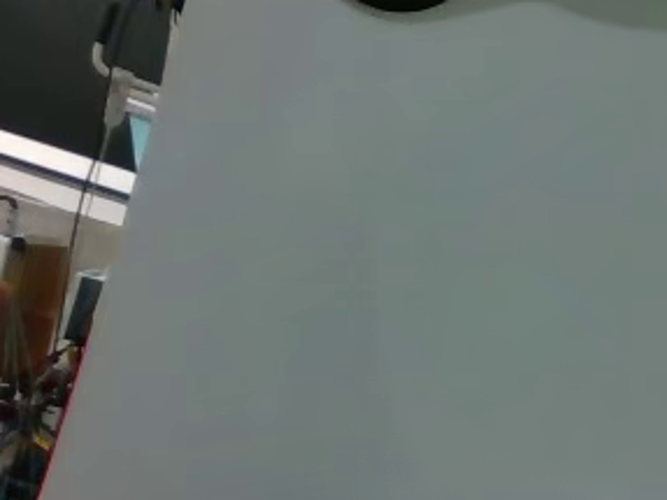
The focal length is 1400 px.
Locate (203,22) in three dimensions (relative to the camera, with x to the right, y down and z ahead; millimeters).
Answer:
(-72, -129, 827)

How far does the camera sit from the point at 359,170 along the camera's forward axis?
2.697 ft

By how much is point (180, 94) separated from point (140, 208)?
0.071m

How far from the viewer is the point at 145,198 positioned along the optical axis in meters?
0.847

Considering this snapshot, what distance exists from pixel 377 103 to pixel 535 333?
0.530 feet

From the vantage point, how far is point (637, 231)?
0.801 meters

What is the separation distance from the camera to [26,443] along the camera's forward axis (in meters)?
2.184

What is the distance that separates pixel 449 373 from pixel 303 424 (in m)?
0.093

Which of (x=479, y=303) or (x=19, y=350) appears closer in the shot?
(x=479, y=303)

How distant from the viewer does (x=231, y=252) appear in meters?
0.839

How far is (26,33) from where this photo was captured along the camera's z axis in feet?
17.580

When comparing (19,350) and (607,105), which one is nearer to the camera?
(607,105)

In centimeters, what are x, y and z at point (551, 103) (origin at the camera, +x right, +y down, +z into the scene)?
(12.4, -8.4, 79.9)

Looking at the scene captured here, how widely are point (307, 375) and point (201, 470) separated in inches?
3.46

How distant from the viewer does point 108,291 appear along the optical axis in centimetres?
85.8

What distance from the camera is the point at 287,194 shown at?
830 millimetres

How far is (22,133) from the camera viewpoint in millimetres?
5392

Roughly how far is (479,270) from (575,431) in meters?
0.111

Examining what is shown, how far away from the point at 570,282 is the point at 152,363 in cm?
25.3

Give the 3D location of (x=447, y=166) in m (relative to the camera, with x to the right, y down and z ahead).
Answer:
(0.065, -0.049, 0.814)
